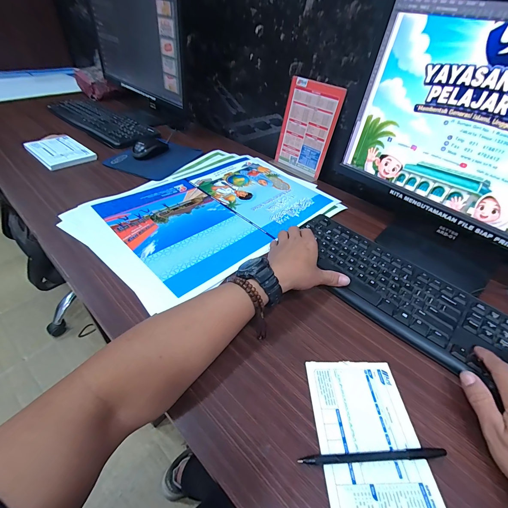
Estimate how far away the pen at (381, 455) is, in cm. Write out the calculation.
Opposite edges: (297, 460), (447, 452)
Actual size parallel to the image plane: about 15.1 cm
Apparent size = sqrt((447 - 297)^2 + (460 - 452)^2) = 150 px
Focal length: about 260 px
Depth = focal length * actual size / apparent size = 260 * 15.1 / 150 = 26.2 cm
